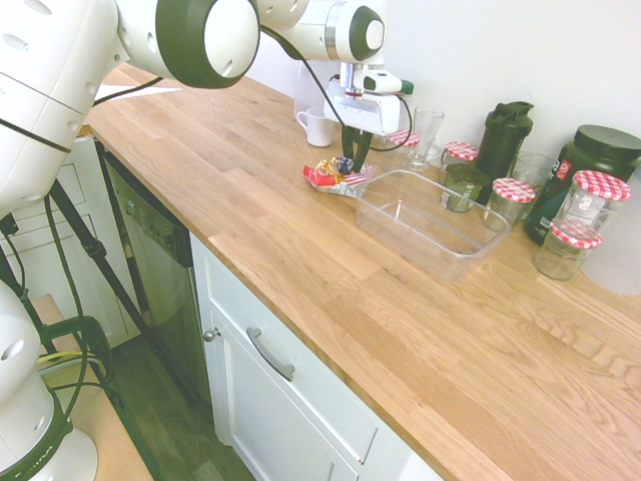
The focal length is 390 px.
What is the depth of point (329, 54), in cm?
67.8
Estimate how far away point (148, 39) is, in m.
0.33
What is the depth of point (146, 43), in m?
0.33
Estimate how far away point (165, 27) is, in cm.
31.1
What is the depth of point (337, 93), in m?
0.83
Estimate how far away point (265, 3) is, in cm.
43.5
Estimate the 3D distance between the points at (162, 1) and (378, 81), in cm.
48.6
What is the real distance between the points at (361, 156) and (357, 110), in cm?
9.6
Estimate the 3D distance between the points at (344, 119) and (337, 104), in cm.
3.8
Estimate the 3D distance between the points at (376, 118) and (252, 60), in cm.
42.8
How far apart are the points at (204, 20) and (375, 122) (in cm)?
49.9
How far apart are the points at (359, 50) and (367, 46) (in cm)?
1.5
